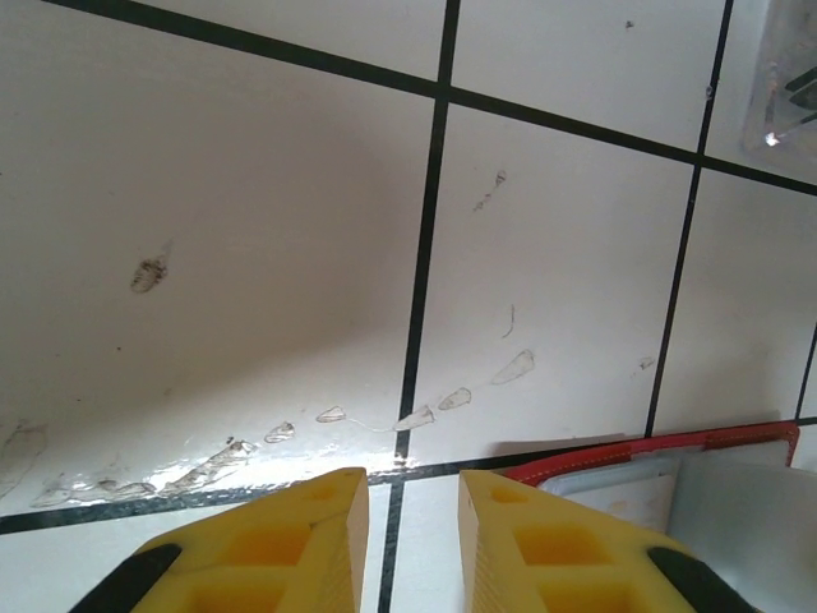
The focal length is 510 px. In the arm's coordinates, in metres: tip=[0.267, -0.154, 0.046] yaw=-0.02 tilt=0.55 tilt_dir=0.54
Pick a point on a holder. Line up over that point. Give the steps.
Holder: pixel (664, 447)
Spot straight below the gripper: (342, 422)
Offset right in the picture ~ 0.120 m
Offset up in the picture ~ -0.032 m
Picture right, in the arm's axes = (cos(yaw), sin(yaw)) = (cos(-0.02), sin(-0.02)) = (1.000, -0.020)
Picture up, in the arm's axes = (-sin(yaw), cos(yaw)) = (0.020, 1.000)
Move = offset right * picture right + offset up * picture up = 0.120 * (1.000, -0.020) + (-0.032) * (0.020, 1.000) = (0.119, -0.034) m
New position = tip + move = (0.267, -0.154) + (0.119, -0.034) = (0.386, -0.188) m
Length of the move = sqrt(0.119**2 + (-0.034)**2) = 0.124 m
Lined up before moving (within 0.02 m)? 0.124 >= 0.02, so no
